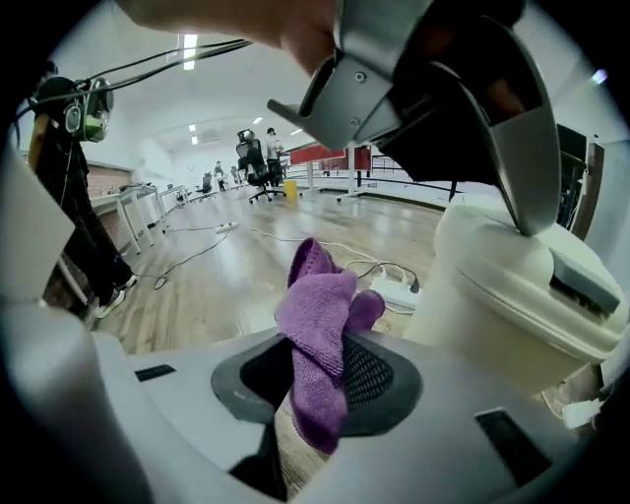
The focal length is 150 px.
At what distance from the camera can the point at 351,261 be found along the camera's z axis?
728 mm

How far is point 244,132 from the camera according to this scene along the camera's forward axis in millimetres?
1726

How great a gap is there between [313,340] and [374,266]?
65.4 cm

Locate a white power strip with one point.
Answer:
[398,289]

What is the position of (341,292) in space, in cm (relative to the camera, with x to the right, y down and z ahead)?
(1.4, 2.3, 8.9)

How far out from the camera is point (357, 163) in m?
1.897

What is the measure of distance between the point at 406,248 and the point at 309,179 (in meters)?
2.255

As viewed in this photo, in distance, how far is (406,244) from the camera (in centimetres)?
82.1

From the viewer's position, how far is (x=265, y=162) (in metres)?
2.220

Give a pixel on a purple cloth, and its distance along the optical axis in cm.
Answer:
(319, 325), 8.1 cm

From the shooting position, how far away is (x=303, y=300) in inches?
3.35

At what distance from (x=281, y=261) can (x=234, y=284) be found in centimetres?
26.3

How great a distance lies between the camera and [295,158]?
2.094 meters

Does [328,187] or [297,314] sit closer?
[297,314]

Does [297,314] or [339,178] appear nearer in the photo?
[297,314]

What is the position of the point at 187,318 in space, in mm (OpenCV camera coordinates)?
(-532, 261, 464)

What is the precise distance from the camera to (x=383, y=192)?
1989mm

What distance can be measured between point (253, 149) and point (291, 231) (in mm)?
1853

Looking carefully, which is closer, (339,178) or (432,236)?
(432,236)
